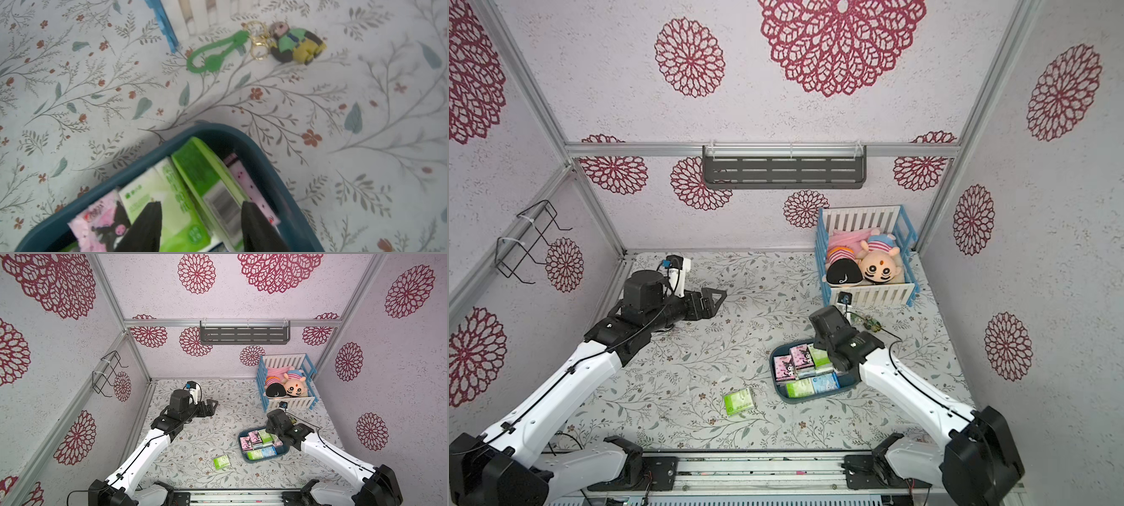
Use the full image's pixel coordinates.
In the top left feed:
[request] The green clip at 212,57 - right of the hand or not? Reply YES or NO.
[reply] YES
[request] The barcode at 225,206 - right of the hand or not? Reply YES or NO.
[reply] YES
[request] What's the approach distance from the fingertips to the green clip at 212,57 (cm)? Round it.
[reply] 19 centimetres
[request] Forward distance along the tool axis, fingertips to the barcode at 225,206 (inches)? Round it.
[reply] 1 inch
